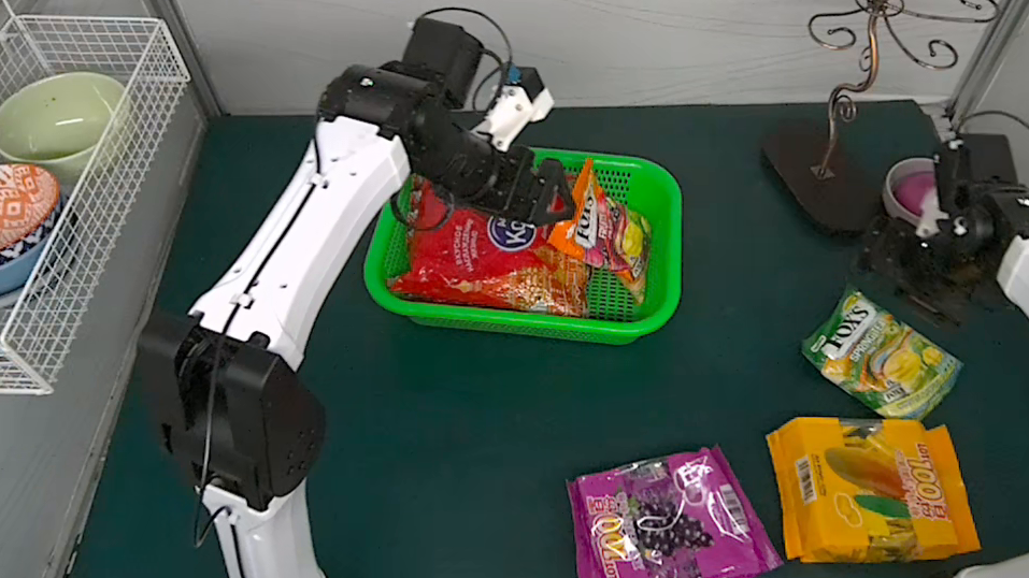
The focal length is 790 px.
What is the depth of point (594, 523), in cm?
78.6
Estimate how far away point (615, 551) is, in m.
0.773
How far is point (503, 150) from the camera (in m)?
0.737
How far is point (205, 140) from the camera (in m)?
1.232
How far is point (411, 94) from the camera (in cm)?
58.9
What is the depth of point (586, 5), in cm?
113.9
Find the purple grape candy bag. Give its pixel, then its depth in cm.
(668, 534), 78.5 cm
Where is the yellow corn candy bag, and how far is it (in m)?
(855, 489), 0.810 m
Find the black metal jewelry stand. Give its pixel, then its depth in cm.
(813, 162), 113.3 cm
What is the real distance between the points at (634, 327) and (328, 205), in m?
0.454
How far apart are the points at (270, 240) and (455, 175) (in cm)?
20.9
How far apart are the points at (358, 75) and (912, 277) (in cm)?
54.8
